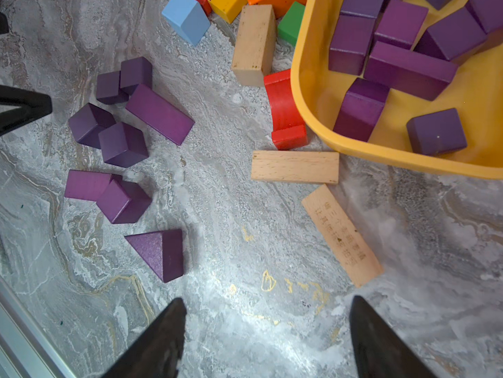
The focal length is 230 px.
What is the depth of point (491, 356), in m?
0.163
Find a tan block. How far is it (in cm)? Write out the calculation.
Pixel: (294, 166)
Edges: (252, 164), (338, 168)
Apparent span = √((338 - 252)² + (168 - 164)²) = 86 px
True span ≈ 7.4 cm
Depth = focal length × true span / apparent span = 230 × 7.4 / 86 = 19.8 cm
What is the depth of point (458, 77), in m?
0.190
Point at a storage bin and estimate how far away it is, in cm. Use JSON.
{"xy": [398, 160], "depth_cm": 13.3}
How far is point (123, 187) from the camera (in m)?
0.224
